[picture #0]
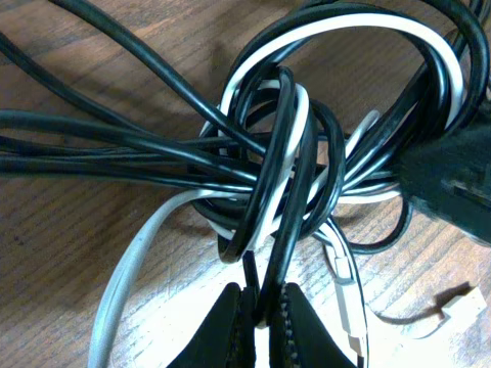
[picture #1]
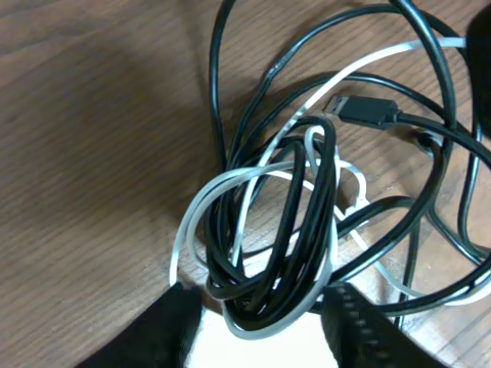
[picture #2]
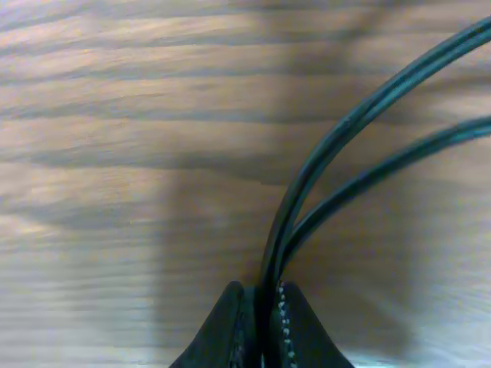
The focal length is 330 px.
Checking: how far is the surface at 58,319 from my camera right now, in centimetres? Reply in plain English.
The surface at 58,319 lies at roughly 11.0 cm from the camera.
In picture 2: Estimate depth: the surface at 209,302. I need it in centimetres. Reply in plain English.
The surface at 209,302 sits 10.2 cm from the camera.
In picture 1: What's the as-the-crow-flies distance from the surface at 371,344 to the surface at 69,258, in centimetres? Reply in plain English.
distance from the surface at 371,344 to the surface at 69,258 is roughly 15.7 cm
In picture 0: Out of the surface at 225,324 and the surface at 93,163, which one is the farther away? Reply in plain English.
Out of the surface at 225,324 and the surface at 93,163, the one further from the camera is the surface at 93,163.
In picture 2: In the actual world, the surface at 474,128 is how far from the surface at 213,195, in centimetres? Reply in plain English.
The real-world distance between the surface at 474,128 and the surface at 213,195 is approximately 7.8 cm.
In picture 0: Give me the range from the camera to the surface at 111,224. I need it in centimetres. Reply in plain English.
The estimated depth of the surface at 111,224 from the camera is 12.9 cm.
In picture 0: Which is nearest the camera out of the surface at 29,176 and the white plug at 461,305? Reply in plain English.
Comparing the surface at 29,176 and the white plug at 461,305, the smaller distance from the camera belongs to the surface at 29,176.
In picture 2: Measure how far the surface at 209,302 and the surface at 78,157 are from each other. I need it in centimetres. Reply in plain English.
The Euclidean distance from the surface at 209,302 to the surface at 78,157 measures 6.3 cm.
